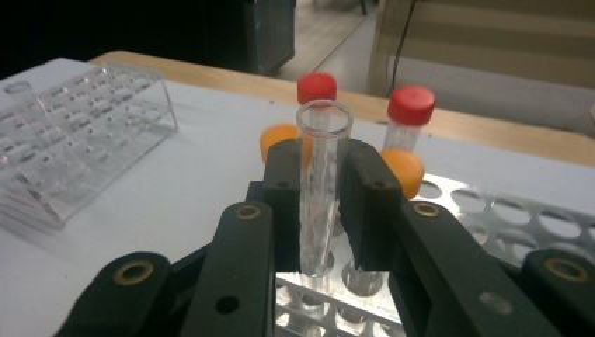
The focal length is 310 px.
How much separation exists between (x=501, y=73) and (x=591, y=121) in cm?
82.2

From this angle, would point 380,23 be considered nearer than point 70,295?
No

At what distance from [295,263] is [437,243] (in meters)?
0.036

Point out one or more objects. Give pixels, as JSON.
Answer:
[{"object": "uncapped glass tube", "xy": [319, 190]}, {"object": "metal rack", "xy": [493, 216]}]

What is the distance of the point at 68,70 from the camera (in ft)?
1.577

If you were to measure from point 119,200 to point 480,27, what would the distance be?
4.706 feet

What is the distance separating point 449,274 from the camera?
5.4 centimetres

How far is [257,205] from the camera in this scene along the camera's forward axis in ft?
0.250

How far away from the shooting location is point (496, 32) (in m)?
1.212

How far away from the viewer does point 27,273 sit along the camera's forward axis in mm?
223

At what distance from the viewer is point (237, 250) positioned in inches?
2.40

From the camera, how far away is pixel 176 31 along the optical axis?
1302 millimetres

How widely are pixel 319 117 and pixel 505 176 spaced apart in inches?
11.45

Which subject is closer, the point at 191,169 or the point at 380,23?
the point at 191,169

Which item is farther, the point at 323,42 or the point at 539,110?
the point at 323,42

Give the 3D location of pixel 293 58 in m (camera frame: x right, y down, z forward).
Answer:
(-0.024, -0.814, 2.258)

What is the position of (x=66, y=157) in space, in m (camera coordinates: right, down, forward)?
(-0.187, -0.008, 0.246)

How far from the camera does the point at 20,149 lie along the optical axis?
0.222 metres
